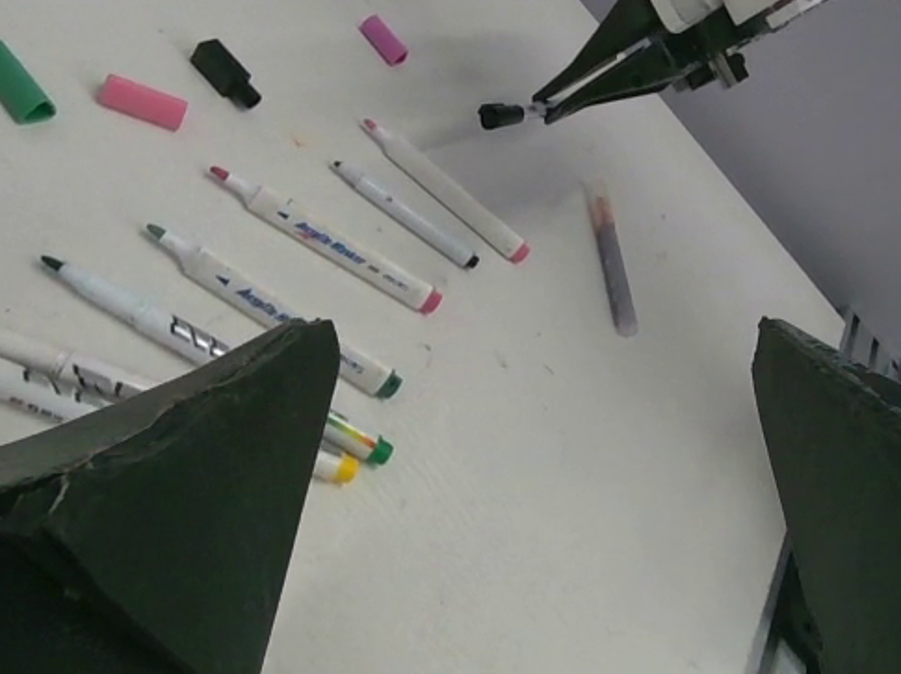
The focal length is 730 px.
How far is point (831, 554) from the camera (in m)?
0.11
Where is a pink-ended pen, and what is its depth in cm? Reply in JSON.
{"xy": [599, 195], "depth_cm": 50.4}
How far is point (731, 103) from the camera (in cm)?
69.7
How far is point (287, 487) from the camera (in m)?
0.12
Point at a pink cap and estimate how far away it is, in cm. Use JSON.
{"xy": [127, 97], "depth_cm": 28.7}
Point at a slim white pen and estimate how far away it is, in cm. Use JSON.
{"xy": [264, 203], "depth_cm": 30.3}
